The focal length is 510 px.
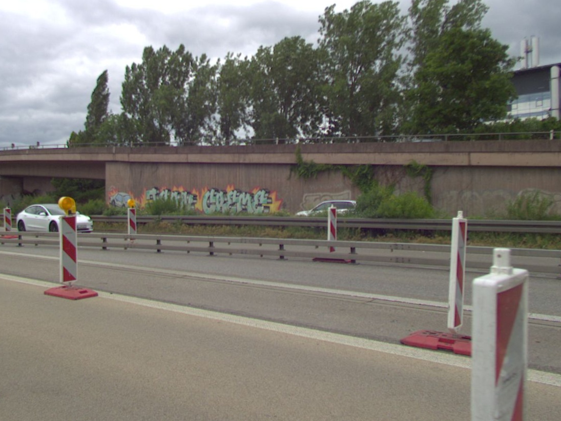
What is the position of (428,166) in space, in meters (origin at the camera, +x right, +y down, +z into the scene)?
(7.75, -2.27, 28.26)

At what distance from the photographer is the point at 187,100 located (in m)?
59.6

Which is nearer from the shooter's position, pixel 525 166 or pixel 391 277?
pixel 391 277

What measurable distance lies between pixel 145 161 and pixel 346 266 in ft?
106

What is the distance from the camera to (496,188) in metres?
26.5

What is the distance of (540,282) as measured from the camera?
965 centimetres

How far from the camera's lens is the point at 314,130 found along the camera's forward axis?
54.1 m

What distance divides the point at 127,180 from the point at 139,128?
32.4 meters

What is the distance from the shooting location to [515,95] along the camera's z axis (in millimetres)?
37805

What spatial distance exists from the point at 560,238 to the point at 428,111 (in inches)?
985

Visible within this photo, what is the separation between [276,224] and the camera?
19.0 m

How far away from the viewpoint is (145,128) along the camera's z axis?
66.4 metres

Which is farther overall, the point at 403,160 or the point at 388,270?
the point at 403,160

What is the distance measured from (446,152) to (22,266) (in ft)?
71.6

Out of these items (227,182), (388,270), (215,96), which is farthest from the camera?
(215,96)

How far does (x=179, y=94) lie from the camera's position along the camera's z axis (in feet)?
213

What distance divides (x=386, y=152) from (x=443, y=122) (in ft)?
35.4

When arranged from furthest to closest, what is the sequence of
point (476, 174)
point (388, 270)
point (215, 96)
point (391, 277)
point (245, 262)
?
point (215, 96) > point (476, 174) > point (245, 262) > point (388, 270) > point (391, 277)

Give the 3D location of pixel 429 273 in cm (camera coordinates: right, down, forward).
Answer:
(291, 119, 1064)

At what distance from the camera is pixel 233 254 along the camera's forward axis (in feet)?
43.8

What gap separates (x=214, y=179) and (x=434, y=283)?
2869 cm

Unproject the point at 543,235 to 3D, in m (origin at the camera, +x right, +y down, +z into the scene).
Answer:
(6.94, 0.63, 14.68)
